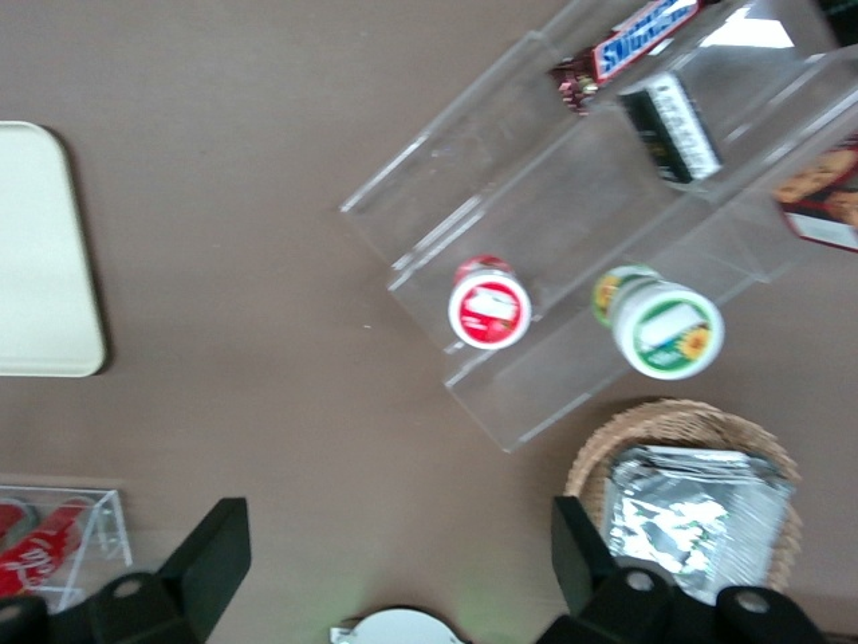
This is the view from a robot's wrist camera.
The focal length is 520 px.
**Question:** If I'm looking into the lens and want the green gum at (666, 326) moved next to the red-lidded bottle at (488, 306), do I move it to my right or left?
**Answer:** right

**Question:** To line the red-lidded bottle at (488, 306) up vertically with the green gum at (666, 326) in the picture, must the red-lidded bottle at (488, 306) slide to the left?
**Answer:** no

